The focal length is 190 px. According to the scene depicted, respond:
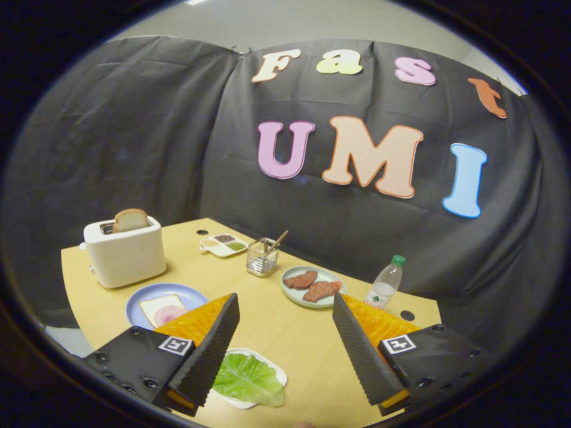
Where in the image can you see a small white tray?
(280,373)

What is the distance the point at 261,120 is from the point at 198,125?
15.68 inches

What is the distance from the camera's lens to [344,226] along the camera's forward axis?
720 mm

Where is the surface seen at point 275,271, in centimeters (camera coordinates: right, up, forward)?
(-3.6, -22.4, 63.1)

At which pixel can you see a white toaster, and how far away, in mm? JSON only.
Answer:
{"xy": [125, 255], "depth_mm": 338}

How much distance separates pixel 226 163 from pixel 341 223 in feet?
2.209

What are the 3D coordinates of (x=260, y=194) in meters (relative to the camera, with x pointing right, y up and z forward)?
(-0.115, 0.106, 0.896)

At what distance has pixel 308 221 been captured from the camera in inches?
31.30

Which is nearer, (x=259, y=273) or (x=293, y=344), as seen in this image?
(x=293, y=344)

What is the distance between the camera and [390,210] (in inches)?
24.38

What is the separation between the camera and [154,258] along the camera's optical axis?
1.384 ft

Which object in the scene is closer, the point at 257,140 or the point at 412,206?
the point at 412,206

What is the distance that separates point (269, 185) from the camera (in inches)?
34.01

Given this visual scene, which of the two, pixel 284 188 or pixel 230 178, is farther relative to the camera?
pixel 230 178

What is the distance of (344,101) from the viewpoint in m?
0.617

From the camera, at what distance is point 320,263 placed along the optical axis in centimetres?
80.1

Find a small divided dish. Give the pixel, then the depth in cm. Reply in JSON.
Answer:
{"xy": [223, 243], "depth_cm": 74.4}

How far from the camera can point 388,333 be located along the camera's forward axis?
73mm

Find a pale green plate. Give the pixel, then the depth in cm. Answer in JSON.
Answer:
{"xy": [291, 294], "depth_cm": 48.5}

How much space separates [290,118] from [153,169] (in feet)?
2.368

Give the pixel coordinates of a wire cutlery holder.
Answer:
(262, 258)

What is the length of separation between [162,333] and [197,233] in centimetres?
82.3

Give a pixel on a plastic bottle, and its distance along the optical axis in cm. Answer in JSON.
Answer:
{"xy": [385, 284], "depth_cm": 37.4}
